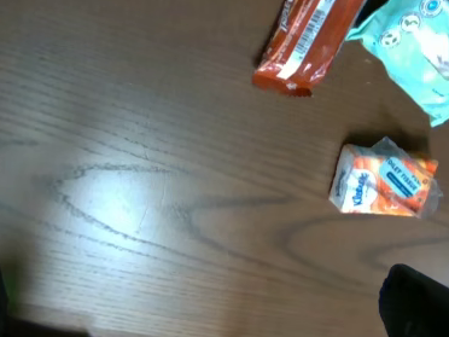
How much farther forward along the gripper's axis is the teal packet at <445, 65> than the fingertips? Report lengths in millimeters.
around 196 mm
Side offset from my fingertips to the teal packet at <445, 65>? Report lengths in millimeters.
176 mm to the right
